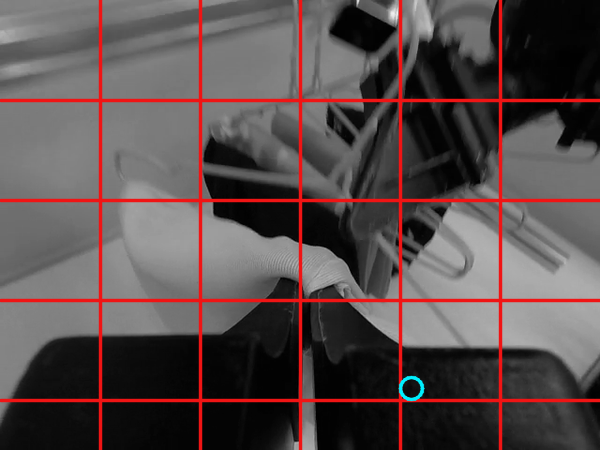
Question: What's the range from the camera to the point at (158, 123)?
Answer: about 65.0 centimeters

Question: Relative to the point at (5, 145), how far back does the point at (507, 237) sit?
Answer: about 27.0 centimeters

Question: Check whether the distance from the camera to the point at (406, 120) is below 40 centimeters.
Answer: yes

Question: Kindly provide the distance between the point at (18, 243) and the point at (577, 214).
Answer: about 112.2 centimeters

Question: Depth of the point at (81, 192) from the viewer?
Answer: about 64.0 centimeters

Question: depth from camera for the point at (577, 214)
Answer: about 80.8 centimeters

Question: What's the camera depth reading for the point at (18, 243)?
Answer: about 62.7 centimeters

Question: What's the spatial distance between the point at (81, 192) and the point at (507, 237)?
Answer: about 85.7 centimeters

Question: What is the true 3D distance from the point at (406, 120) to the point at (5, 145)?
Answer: about 58.3 centimeters

